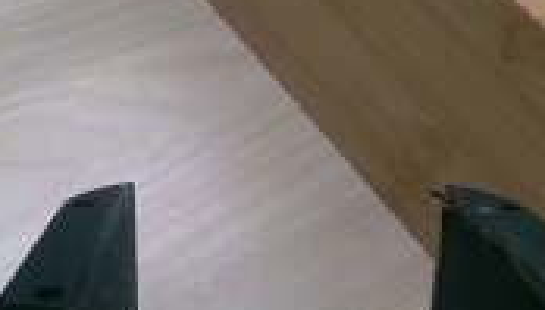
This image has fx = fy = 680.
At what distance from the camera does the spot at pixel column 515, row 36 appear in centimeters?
14.1

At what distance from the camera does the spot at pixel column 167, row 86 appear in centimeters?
20.6

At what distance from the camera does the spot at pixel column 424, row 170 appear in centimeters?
17.7

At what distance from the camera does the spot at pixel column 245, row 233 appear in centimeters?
18.0

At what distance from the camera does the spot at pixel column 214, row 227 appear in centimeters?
17.9

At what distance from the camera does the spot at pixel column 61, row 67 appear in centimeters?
20.2

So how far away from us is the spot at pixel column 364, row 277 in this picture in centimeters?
17.9

